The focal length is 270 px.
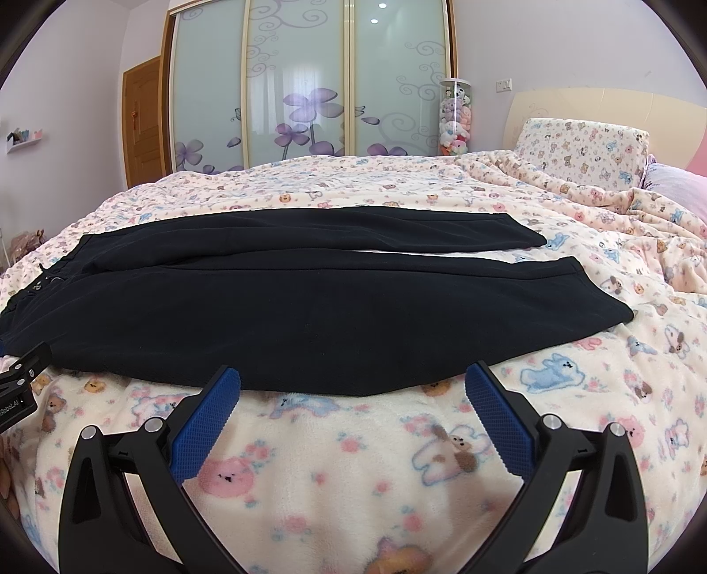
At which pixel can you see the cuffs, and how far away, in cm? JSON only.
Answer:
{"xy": [587, 287], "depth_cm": 23.0}

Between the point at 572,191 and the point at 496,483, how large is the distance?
0.871 metres

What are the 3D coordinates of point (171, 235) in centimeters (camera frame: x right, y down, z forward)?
(-25.4, -7.3, 31.4)

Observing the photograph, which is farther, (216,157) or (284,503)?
(216,157)

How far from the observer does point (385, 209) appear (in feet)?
1.413

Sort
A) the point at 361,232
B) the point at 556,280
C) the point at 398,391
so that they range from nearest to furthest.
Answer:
the point at 398,391
the point at 556,280
the point at 361,232

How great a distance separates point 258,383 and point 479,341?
147mm

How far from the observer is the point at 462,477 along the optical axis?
9.5 cm

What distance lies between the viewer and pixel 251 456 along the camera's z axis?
0.104m

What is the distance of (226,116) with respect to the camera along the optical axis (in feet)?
5.700

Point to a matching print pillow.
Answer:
(583, 150)

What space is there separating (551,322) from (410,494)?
0.177m

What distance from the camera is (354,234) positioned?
34.1cm

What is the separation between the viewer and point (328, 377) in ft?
0.508

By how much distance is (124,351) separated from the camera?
0.520 feet

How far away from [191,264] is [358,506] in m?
0.311

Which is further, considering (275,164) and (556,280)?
(275,164)

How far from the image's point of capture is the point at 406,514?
83mm

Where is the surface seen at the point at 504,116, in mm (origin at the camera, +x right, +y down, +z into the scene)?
(959, -1086, 1281)
